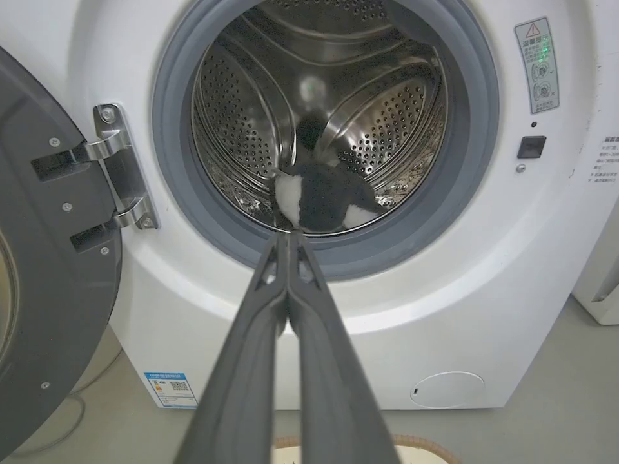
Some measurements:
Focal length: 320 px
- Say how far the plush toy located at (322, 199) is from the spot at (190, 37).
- 252mm
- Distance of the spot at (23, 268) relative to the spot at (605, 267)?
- 964mm
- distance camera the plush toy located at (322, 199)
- 445mm
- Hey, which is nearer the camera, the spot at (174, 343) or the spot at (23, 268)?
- the spot at (23, 268)
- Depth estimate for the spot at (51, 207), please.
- 258mm
